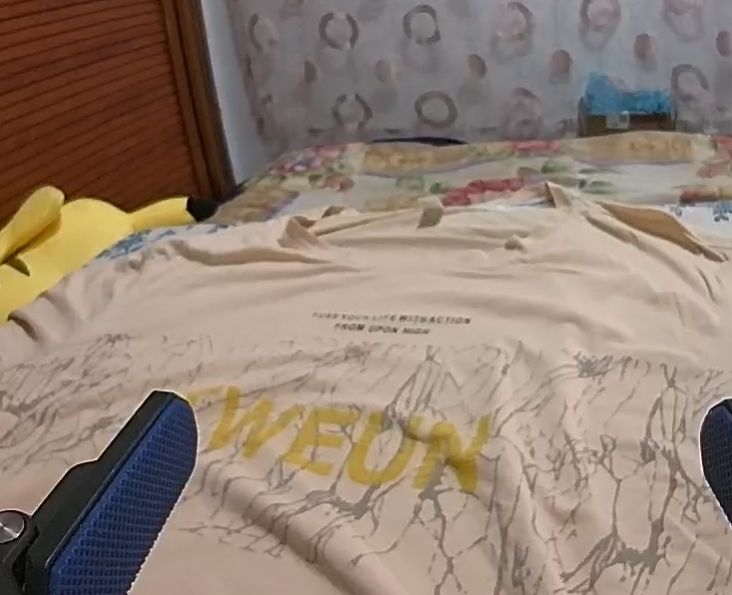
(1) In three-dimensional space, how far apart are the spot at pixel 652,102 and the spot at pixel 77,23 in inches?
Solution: 68.2 inches
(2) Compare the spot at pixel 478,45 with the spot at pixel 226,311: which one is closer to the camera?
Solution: the spot at pixel 226,311
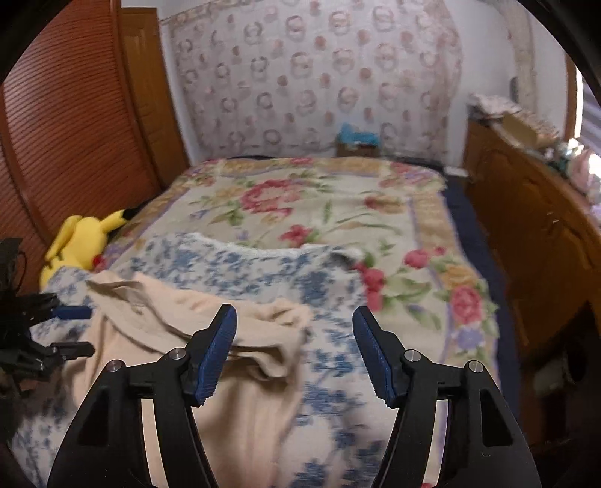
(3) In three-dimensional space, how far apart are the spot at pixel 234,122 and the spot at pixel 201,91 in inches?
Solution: 17.2 inches
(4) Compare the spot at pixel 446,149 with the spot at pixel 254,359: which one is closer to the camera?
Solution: the spot at pixel 254,359
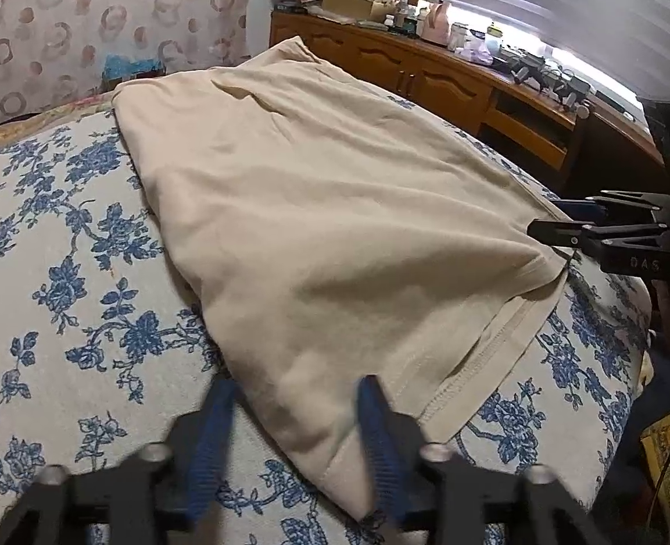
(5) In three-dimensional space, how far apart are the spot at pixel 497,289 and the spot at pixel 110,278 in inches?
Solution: 7.8 inches
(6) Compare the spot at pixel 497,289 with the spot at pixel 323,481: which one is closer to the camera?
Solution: the spot at pixel 323,481
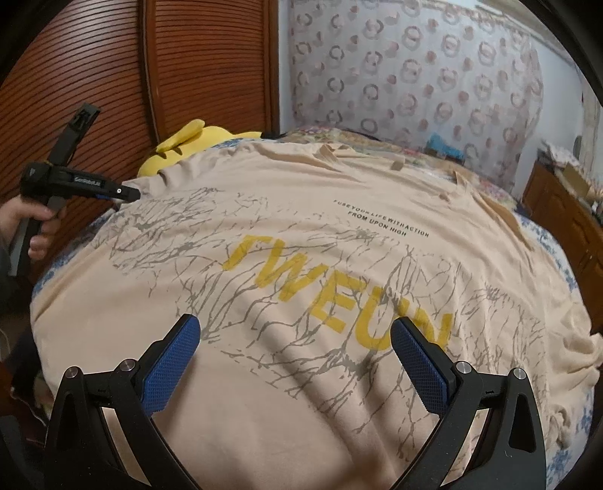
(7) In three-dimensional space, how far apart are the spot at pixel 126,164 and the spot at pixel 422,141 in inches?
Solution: 80.0 inches
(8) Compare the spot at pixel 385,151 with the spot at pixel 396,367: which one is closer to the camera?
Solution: the spot at pixel 396,367
